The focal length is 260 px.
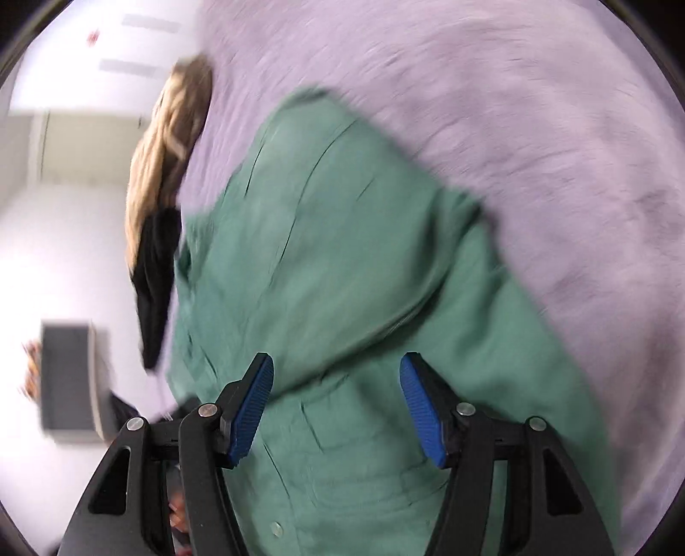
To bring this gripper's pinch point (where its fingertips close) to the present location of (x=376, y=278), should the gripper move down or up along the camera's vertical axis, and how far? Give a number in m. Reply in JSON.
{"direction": "up", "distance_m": 0.043}

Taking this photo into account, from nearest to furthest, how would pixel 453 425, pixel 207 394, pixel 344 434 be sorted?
pixel 453 425 < pixel 344 434 < pixel 207 394

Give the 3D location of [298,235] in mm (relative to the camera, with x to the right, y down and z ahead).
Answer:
(-25, -37, 169)

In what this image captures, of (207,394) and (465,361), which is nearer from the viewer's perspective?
(465,361)

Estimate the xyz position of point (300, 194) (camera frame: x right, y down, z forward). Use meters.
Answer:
(-0.024, -0.065, 0.166)

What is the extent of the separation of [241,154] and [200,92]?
0.39 m

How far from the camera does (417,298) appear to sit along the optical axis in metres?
0.11

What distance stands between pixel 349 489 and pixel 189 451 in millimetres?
126

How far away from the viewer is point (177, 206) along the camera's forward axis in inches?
20.88

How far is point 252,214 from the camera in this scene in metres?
0.22

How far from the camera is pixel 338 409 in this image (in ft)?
0.50

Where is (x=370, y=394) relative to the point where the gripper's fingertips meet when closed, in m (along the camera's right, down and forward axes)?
(0.018, 0.020, 0.007)

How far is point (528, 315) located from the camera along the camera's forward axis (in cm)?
7.7

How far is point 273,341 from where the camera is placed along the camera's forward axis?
191mm

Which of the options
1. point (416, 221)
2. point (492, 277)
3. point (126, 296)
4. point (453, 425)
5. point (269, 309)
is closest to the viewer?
point (453, 425)

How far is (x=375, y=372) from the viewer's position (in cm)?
13.5

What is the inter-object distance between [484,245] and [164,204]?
0.80m

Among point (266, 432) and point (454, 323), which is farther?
point (266, 432)

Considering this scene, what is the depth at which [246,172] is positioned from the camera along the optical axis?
0.749 ft

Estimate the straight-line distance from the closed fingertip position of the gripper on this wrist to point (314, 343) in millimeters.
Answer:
32

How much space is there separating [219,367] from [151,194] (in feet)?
1.93

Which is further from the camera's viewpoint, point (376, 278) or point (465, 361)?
point (376, 278)

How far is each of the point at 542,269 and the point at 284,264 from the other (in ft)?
0.51

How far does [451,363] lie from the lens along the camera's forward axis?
0.10 metres

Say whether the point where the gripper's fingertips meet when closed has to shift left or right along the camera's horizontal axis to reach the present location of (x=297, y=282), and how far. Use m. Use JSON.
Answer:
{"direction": "left", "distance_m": 0.026}

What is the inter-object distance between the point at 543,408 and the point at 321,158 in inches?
6.92

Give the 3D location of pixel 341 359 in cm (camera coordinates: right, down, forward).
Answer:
(0.3, 3.9, 14.7)
